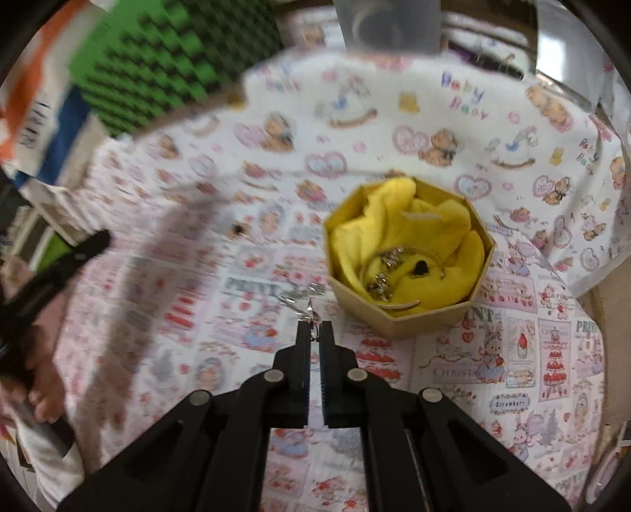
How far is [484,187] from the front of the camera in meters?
0.162

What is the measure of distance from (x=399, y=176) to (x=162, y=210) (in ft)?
1.059

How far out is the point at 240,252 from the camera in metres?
0.228

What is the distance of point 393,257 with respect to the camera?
172mm

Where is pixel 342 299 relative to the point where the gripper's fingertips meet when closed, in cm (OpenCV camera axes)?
(1.8, -1.4, 3.3)

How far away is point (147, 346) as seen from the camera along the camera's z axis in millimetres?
188

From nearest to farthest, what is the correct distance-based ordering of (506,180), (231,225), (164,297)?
(506,180) → (164,297) → (231,225)

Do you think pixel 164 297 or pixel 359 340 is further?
pixel 164 297

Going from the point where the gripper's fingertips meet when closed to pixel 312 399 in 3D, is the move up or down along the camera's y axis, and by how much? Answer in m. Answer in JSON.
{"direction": "down", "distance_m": 0.053}

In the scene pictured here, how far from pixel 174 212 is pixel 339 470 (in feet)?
1.132

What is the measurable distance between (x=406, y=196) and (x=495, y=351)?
13.8cm

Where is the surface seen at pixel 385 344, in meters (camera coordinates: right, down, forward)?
(0.050, 0.055, 0.157)

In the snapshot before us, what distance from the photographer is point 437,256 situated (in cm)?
16.4

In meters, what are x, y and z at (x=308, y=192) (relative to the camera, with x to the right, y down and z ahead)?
(-0.005, -0.073, 0.234)

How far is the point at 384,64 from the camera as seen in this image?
0.108m

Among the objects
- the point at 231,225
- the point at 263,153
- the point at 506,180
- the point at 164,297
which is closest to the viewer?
the point at 506,180

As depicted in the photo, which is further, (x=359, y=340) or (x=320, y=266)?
(x=320, y=266)

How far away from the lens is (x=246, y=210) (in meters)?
0.258

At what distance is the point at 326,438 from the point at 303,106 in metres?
0.233

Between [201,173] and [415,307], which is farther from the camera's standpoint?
[201,173]

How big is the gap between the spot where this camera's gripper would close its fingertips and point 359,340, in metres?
0.048

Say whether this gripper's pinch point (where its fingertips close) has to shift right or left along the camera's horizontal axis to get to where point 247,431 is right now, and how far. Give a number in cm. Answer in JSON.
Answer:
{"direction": "left", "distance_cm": 1.9}

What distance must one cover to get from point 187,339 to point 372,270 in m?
0.168

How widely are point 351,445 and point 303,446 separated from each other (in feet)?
0.102

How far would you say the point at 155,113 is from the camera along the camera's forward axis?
144 mm

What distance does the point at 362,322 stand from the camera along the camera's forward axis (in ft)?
0.555

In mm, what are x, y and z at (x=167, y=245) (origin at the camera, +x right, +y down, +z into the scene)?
(-178, -24, 256)
